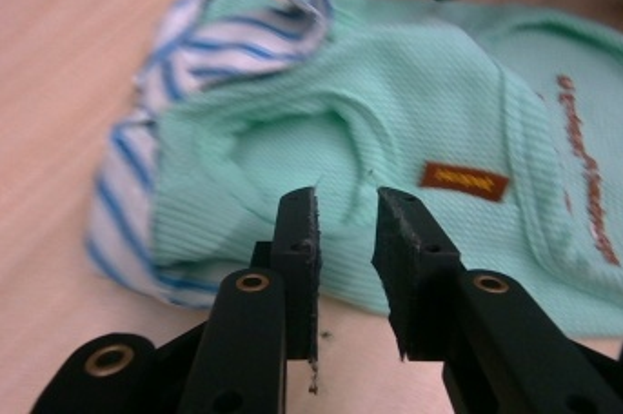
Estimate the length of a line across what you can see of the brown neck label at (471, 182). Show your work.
Actual span ≈ 2.9 cm
Edge pixels: (424, 172), (504, 189)
Span in the image = sqrt((504 - 424)^2 + (189 - 172)^2) = 82 px
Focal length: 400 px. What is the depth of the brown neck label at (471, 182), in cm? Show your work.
Distance from the camera = focal length * actual span / span in the image = 400 * 2.9 / 82 = 14.1 cm
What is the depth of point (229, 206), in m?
0.118
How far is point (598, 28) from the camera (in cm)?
18.9
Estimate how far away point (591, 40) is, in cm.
19.1
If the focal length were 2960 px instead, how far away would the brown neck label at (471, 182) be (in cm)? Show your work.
Distance from the camera = focal length * actual span / span in the image = 2960 * 2.9 / 82 = 104.7 cm
